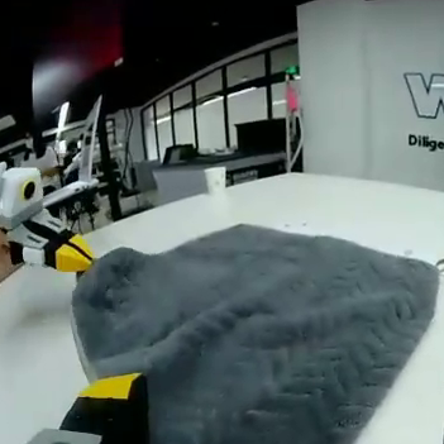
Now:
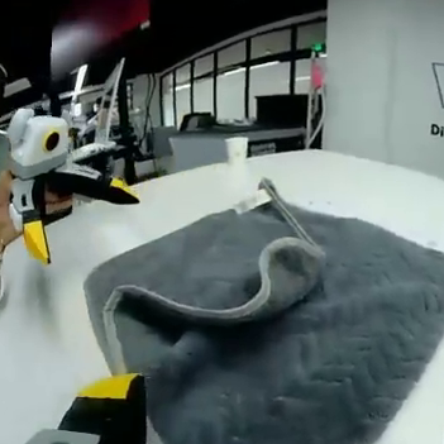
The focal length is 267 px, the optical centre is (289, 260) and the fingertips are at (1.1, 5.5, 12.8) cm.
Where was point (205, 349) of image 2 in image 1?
[181, 369]
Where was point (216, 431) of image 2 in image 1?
[192, 443]
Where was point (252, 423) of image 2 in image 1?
[225, 434]
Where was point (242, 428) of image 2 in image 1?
[216, 439]
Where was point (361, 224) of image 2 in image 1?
[333, 241]
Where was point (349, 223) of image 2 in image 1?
[322, 241]
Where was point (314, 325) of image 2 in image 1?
[285, 341]
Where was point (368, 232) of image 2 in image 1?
[340, 248]
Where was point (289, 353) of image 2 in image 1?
[260, 369]
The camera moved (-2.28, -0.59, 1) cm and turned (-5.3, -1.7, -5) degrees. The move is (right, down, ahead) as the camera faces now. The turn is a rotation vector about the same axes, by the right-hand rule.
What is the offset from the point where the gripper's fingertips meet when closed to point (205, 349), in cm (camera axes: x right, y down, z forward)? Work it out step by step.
Same point in image 1: (181, 369)
Lens distortion: too large to triangulate
Depth by eye ≈ 17.6 cm
Right of the camera ≈ -6.0 cm
Down from the camera ≈ 6.4 cm
From the fingertips = (right, down, depth) - fingertips = (-6.0, 6.4, 17.6) - (1.1, 5.5, 12.8) = (-7.1, 0.9, 4.8) cm
Between the fingers? no
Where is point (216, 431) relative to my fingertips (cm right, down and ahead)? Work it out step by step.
Same point in image 1: (192, 443)
Lens distortion: too large to triangulate
Depth by eye ≈ 13.4 cm
Right of the camera ≈ -4.4 cm
Down from the camera ≈ 10.5 cm
From the fingertips = (right, down, depth) - fingertips = (-4.4, 10.5, 13.4) - (1.1, 5.5, 12.8) = (-5.5, 5.0, 0.6) cm
Between the fingers? no
